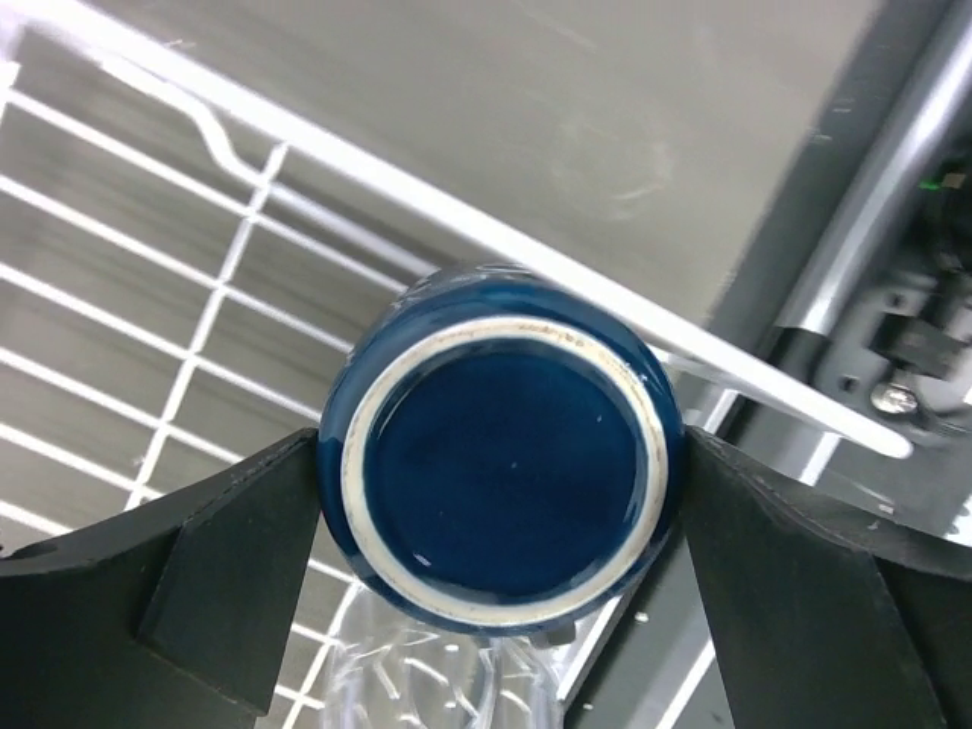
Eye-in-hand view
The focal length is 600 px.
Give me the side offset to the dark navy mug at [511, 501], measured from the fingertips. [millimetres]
3 mm to the right
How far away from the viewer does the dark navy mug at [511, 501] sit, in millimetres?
128 mm
